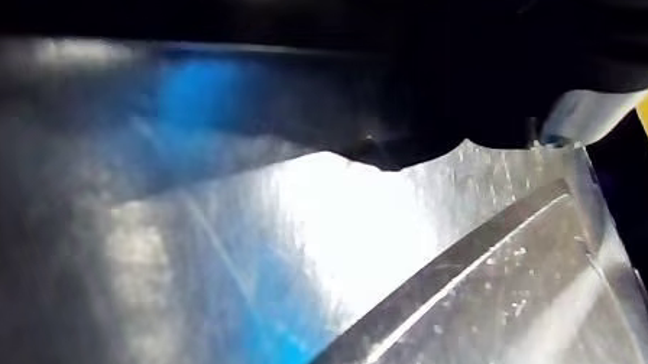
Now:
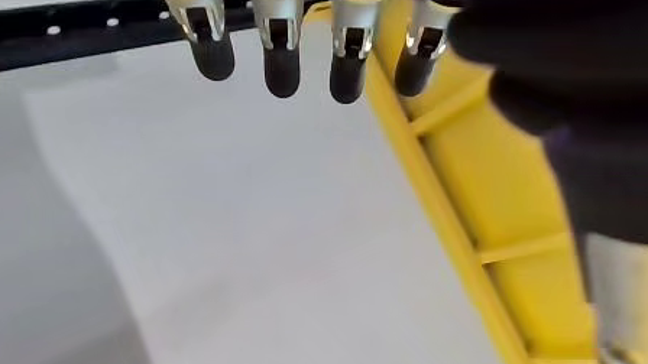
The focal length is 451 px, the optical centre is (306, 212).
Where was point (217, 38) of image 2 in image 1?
moved
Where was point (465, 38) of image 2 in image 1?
on the gripper
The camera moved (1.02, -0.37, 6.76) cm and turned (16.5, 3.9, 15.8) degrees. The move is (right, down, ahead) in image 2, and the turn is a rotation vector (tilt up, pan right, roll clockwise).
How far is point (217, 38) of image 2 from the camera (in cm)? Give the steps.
Same point in image 1: it moved, so can't triangulate
Depth by eye ≈ 15.4 cm
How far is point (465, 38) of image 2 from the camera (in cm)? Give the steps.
Same point in image 1: it moves with the camera, so can't triangulate
Depth by eye ≈ 6.8 cm
